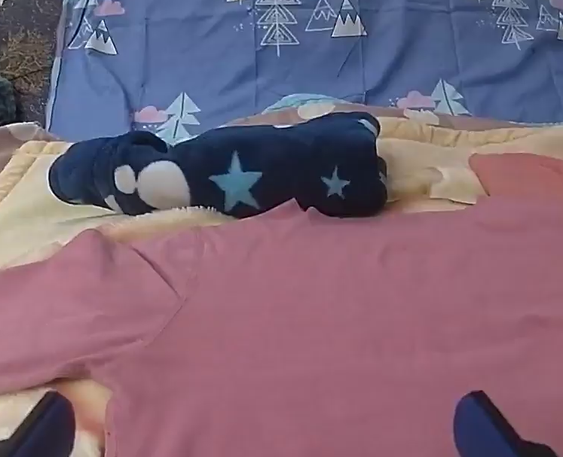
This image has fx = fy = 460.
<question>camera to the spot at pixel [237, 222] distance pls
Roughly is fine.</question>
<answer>43 centimetres</answer>
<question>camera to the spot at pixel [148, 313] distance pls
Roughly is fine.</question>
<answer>32 centimetres</answer>
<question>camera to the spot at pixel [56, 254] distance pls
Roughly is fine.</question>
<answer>38 centimetres</answer>
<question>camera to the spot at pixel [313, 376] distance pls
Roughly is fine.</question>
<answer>27 centimetres</answer>
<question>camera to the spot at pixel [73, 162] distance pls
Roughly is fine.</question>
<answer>48 centimetres</answer>
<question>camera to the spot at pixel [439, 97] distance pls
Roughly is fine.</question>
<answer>100 centimetres</answer>
